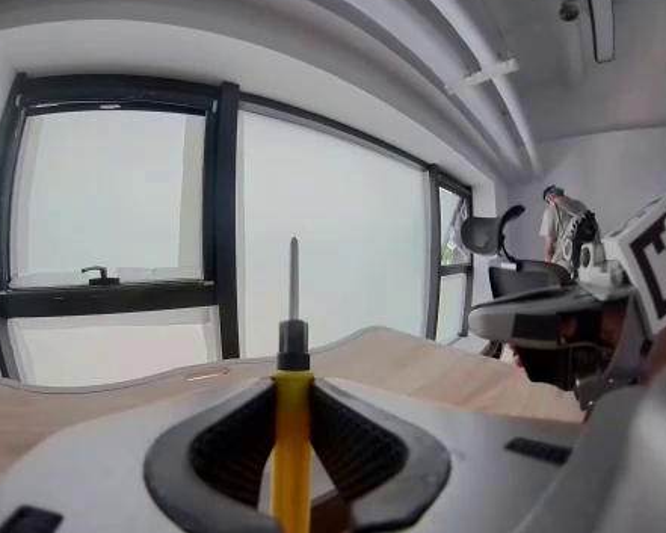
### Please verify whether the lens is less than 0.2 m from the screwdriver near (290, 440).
yes

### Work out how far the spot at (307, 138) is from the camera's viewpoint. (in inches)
44.5 in

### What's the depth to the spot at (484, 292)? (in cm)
237.8 cm

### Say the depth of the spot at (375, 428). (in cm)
6.4 cm

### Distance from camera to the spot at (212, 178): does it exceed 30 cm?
yes

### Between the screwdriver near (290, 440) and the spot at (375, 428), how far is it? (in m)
0.054 m

